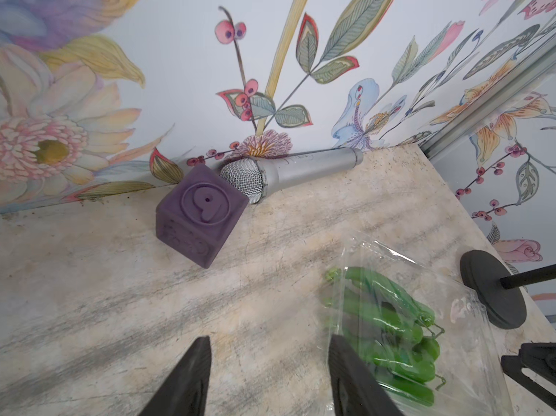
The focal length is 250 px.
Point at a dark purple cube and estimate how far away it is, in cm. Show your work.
Location: (200, 210)
Endpoints: (175, 249), (221, 177)
Size in pixels = sqrt((221 - 175)^2 + (249 - 177)^2) = 85 px
True size: about 7.2 cm
Depth = focal length * true size / size in pixels = 250 * 7.2 / 85 = 21.2 cm
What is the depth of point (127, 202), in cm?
22.8
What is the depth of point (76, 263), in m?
0.19
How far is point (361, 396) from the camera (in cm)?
6.6
